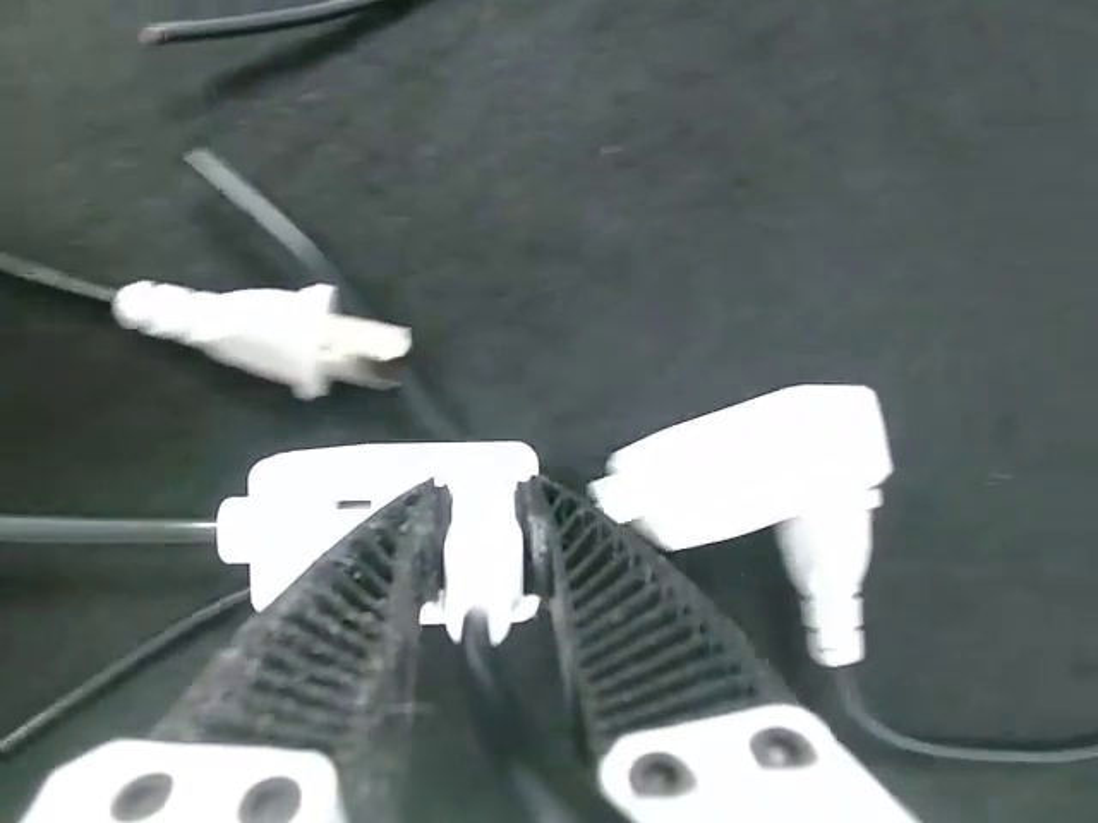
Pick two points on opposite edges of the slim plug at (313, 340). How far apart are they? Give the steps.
Physical size ≈ 5.0 cm
Opposite edges: (168, 339), (410, 342)
Size in the image = √((410 - 168)² + (342 - 339)²) = 242 px
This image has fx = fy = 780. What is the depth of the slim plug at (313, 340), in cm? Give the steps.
Distance = focal length × physical size / size in the image = 780 × 5.0 / 242 = 16.1 cm
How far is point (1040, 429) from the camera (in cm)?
19.9
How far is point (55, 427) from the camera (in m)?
0.155
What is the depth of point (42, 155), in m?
0.155
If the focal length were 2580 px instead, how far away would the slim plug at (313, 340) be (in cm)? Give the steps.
Distance = focal length × physical size / size in the image = 2580 × 5.0 / 242 = 53.3 cm
